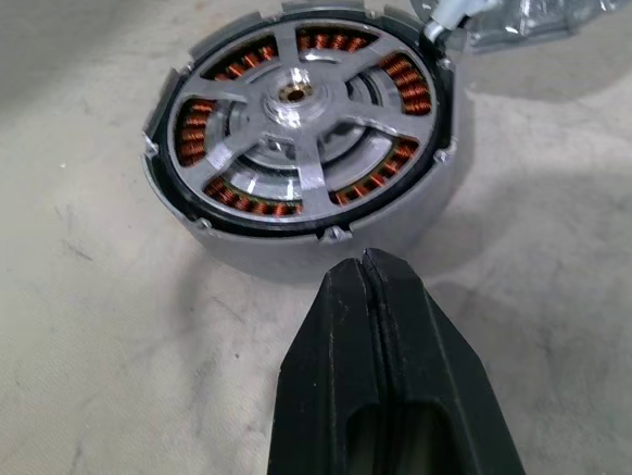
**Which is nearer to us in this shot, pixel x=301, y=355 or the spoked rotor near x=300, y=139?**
pixel x=301, y=355

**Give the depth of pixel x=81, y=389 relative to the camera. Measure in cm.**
approx. 12.4 centimeters

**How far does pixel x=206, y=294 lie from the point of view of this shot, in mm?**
approx. 129 millimeters

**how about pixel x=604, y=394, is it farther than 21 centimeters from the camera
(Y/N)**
N

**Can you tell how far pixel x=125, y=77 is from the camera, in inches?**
approx. 7.3 inches

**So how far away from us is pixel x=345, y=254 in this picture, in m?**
approx. 0.116 meters

